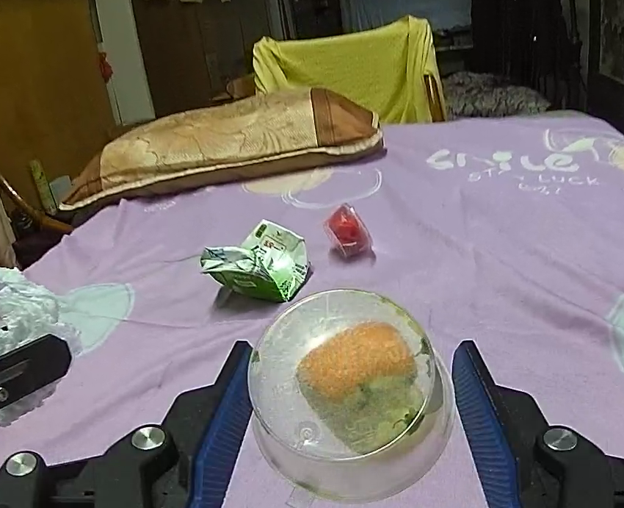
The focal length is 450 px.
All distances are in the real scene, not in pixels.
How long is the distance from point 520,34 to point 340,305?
2.64m

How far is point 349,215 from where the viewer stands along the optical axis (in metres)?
0.47

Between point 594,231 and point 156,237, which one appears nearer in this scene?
point 594,231

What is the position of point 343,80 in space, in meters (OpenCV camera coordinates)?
(0.092, -0.549, 1.360)

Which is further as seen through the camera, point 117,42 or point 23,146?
point 117,42

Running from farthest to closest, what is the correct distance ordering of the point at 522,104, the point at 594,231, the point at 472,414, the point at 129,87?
the point at 129,87 > the point at 522,104 > the point at 594,231 > the point at 472,414

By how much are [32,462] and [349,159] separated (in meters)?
0.71

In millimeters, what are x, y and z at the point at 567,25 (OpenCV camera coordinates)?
(1401, -1281, 1998)

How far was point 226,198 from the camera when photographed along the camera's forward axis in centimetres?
68.6

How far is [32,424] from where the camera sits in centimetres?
31.7

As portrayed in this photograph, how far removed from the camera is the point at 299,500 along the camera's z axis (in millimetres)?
239

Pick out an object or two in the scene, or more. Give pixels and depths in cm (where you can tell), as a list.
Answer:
- clear plastic dome container (352, 399)
- crushed green-and-white carton (260, 267): 40.0 cm

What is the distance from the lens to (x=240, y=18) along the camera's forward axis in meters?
2.93

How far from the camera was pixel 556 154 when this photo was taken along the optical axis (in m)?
0.62

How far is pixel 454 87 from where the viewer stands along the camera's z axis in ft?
9.74

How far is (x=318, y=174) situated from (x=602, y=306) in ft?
1.59

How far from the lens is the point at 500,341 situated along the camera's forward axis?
0.32 meters

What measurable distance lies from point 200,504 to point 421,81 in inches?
55.38
